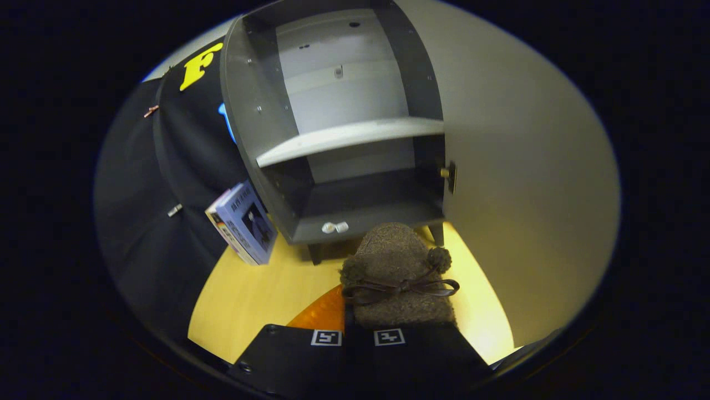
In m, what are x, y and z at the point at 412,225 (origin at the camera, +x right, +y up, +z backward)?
(0.102, -0.040, -0.340)

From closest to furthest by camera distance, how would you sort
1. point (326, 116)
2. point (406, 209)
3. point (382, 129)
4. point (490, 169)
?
point (490, 169)
point (382, 129)
point (406, 209)
point (326, 116)

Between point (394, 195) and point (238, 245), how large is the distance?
0.434 m

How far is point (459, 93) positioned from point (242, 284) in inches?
25.89

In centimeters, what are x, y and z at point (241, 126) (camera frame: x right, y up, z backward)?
(-18.8, 14.7, -21.8)

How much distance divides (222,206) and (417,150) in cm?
52.7

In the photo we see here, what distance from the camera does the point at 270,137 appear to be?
0.320 m

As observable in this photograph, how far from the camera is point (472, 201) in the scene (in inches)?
8.56

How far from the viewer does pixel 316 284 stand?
38.1 cm

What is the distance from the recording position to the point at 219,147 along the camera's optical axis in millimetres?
546

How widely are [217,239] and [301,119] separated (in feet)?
2.490

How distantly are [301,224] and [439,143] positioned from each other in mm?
349

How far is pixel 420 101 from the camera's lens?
34.6 cm

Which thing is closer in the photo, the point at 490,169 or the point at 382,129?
the point at 490,169

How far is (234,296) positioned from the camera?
349 millimetres

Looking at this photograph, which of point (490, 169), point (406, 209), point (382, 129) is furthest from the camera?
point (406, 209)

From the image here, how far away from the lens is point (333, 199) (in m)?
0.478

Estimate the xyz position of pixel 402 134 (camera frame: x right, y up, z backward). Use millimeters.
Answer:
(67, 129, -255)

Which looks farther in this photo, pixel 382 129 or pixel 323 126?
pixel 323 126

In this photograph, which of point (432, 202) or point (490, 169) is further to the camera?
point (432, 202)

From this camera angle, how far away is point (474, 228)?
0.730 ft

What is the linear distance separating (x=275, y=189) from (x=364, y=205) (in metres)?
0.203

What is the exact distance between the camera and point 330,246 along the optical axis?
481 millimetres
